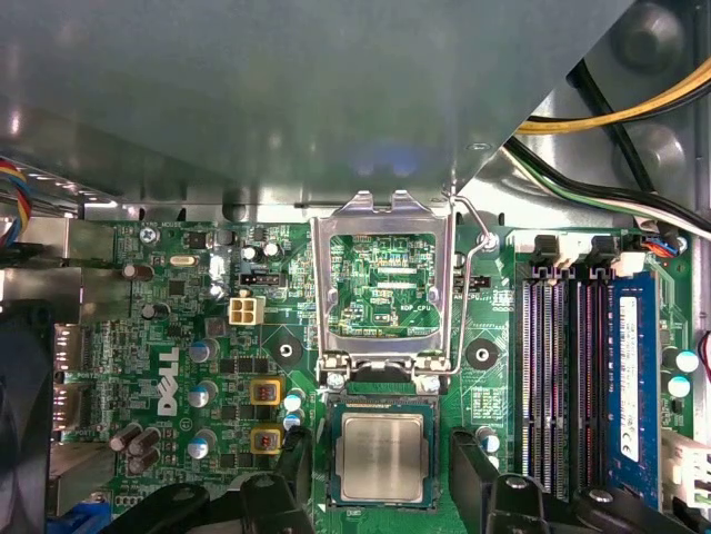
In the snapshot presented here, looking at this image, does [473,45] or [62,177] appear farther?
[62,177]

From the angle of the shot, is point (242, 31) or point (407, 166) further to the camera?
point (407, 166)

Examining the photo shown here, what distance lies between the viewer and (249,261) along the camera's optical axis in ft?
0.55

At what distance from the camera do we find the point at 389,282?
171mm

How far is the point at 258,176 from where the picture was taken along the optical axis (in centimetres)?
13.7

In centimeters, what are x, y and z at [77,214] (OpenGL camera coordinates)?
(-11.5, 2.4, -17.9)

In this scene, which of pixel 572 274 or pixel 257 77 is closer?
pixel 257 77

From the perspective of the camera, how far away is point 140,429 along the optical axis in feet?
0.56

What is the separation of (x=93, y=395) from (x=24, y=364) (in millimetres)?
65

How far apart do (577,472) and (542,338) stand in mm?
50

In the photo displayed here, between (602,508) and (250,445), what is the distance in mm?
121

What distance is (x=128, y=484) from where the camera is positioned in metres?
0.17

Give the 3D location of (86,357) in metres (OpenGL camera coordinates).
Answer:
(-0.106, -0.033, -0.171)

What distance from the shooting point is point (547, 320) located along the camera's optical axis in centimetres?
16.4

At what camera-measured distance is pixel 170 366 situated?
17.2 cm

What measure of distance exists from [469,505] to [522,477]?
0.02m

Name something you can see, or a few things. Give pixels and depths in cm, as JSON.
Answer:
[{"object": "green motherboard", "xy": [168, 335], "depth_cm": 17.1}, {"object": "blue-labelled memory stick", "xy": [630, 368], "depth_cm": 14.6}, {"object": "cpu", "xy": [383, 456], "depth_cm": 16.2}, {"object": "metal housing", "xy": [279, 100], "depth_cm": 8.2}]

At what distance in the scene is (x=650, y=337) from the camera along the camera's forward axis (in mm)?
137
